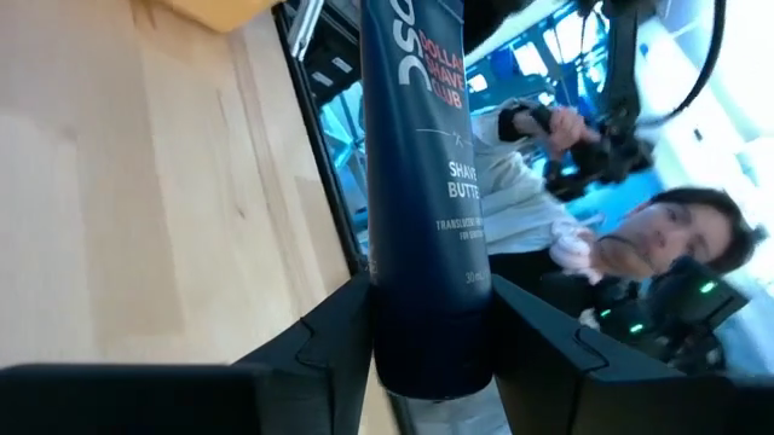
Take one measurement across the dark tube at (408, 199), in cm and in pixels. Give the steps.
Physical size ≈ 2.7 cm
Edges: (369, 201), (480, 197)
Size in the image = √((480 − 369)² + (201 − 197)²) = 111 px
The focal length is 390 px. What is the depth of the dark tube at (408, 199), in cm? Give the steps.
Depth = focal length × physical size / size in the image = 390 × 2.7 / 111 = 9.5 cm
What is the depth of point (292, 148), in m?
0.42
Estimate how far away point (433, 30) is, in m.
0.09
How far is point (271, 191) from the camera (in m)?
0.36
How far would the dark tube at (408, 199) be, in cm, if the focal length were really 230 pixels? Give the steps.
Depth = focal length × physical size / size in the image = 230 × 2.7 / 111 = 5.6 cm
